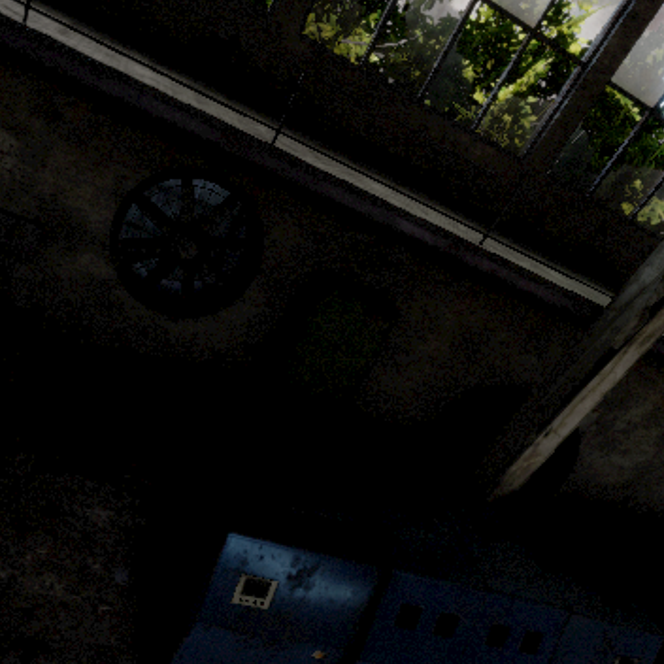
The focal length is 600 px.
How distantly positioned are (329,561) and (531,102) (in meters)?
19.4

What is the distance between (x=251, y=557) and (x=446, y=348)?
6882 millimetres

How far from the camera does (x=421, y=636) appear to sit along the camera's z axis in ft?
17.1

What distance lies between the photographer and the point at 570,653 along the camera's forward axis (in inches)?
241

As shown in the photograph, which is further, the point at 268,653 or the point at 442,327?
the point at 442,327

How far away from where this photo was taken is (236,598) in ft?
14.8

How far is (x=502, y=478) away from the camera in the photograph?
826cm

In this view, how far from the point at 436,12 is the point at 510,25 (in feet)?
207

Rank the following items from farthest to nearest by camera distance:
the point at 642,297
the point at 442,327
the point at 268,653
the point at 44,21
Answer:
the point at 442,327 → the point at 642,297 → the point at 44,21 → the point at 268,653

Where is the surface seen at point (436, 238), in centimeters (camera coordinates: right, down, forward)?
(105, -94, 705)

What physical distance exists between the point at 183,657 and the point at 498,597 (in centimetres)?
290

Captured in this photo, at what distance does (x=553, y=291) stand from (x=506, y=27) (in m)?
12.2

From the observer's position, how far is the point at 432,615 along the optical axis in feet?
17.2

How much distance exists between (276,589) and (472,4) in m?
7.42

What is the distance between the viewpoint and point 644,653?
6561mm

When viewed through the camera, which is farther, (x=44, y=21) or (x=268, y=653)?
(x=44, y=21)

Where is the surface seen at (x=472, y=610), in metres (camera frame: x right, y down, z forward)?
(1.24, 2.54, 5.42)

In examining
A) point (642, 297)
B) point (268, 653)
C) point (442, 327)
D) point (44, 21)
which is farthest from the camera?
point (442, 327)

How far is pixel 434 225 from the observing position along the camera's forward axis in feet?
22.4

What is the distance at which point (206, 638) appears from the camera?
4506 mm

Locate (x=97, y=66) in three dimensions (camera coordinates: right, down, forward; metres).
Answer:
(-2.05, -2.23, 5.29)

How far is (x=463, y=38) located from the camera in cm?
1788
